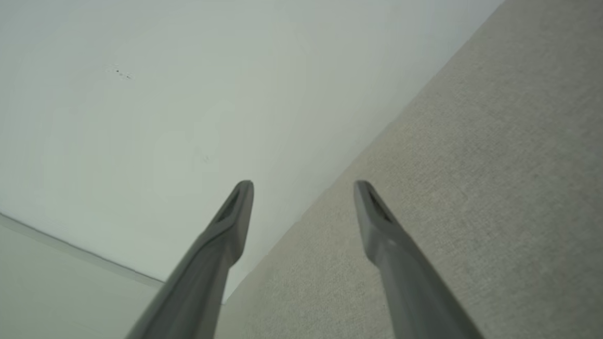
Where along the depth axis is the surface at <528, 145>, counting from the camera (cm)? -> 19.5 centimeters
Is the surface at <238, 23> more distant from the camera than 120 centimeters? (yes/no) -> No
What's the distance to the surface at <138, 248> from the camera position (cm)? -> 93.0 centimeters
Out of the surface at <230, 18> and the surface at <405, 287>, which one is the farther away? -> The surface at <230, 18>
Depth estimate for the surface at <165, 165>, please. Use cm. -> 73.5 centimeters
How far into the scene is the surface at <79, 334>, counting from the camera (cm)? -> 76.8 centimeters
